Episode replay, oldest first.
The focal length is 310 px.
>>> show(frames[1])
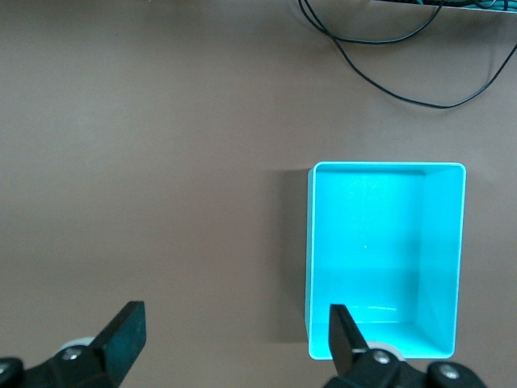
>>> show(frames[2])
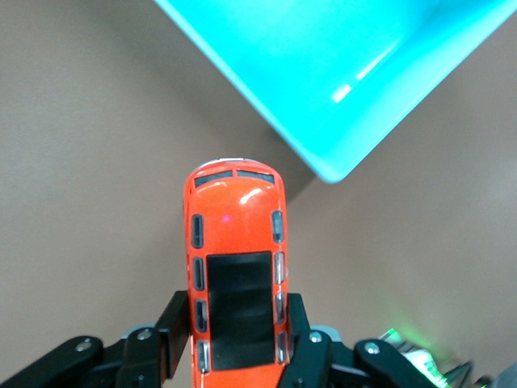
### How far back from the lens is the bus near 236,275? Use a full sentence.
Along the camera's viewing axis, the bus near 236,275 is 0.148m out.

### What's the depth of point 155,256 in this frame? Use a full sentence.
Looking through the camera, point 155,256 is about 0.356m away.

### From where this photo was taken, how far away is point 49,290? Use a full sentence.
The range from the camera to point 49,290 is 0.345m.

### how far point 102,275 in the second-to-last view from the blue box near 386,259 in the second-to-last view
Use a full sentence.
Going straight from point 102,275 in the second-to-last view to the blue box near 386,259 in the second-to-last view covers 0.540m.

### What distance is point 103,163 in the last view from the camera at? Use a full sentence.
From where the picture was taken, point 103,163 in the last view is about 0.314m away.

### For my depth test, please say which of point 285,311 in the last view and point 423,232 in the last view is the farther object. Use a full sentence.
From the camera's viewpoint, the farther of point 285,311 in the last view and point 423,232 in the last view is point 423,232 in the last view.

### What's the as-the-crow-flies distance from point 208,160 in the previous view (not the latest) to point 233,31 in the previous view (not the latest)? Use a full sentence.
The real-world distance between point 208,160 in the previous view (not the latest) and point 233,31 in the previous view (not the latest) is approximately 0.237m.

